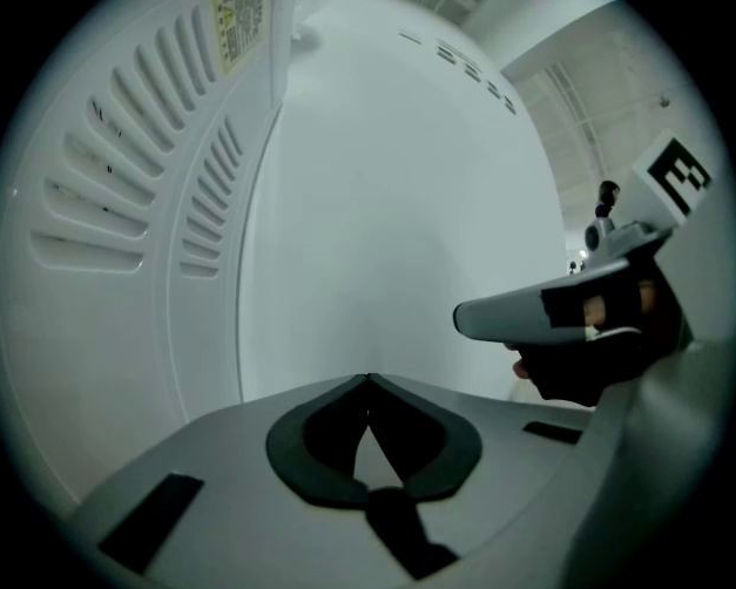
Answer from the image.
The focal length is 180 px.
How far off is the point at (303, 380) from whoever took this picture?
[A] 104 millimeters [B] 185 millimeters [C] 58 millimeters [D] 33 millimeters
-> [B]
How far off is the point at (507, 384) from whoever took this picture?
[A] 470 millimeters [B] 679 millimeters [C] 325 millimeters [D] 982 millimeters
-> [C]
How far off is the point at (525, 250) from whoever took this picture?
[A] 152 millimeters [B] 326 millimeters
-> [B]
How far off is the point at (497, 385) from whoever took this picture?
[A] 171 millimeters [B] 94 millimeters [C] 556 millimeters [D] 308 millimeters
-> [D]
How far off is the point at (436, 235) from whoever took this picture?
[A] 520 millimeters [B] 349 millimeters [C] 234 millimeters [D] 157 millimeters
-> [C]
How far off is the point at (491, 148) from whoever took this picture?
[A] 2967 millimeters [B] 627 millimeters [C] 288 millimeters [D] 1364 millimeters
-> [C]
